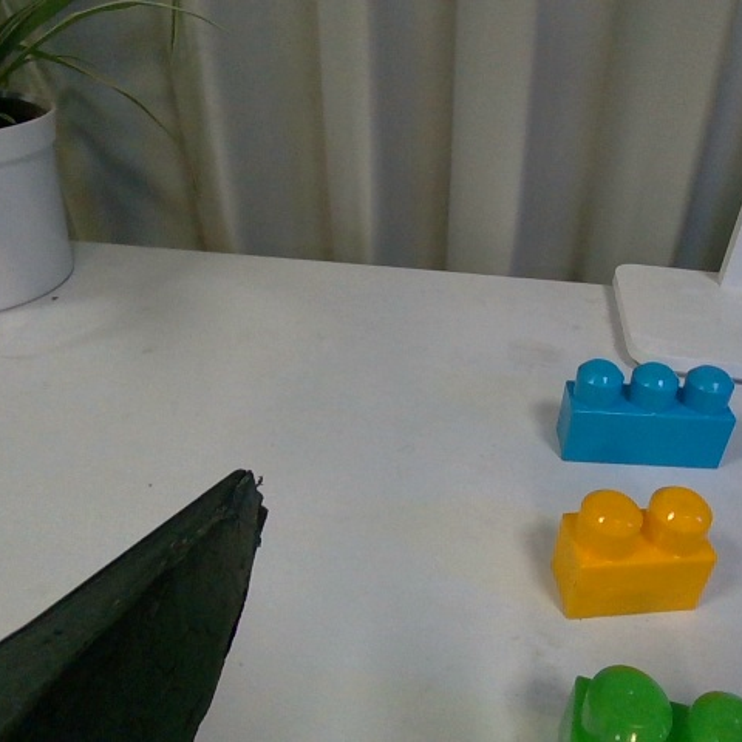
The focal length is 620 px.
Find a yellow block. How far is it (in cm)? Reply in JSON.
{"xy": [634, 551], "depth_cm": 26.7}
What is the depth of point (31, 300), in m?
0.497
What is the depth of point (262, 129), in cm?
59.1
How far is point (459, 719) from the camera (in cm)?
24.2
